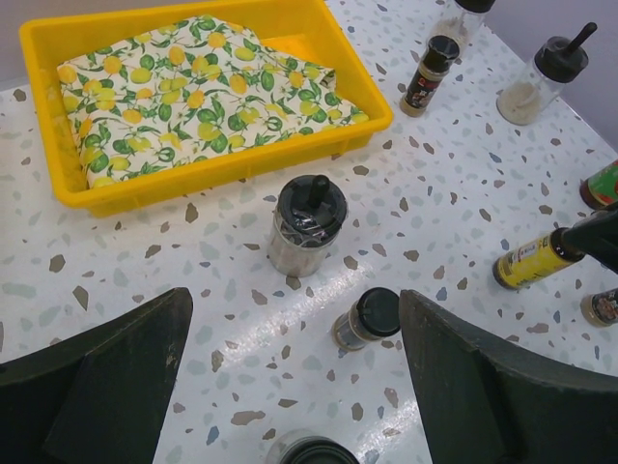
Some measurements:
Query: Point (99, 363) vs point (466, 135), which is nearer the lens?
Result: point (99, 363)
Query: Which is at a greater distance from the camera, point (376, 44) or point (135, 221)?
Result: point (376, 44)
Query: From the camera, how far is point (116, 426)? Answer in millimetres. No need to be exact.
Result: 91
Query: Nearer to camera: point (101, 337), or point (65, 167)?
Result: point (101, 337)
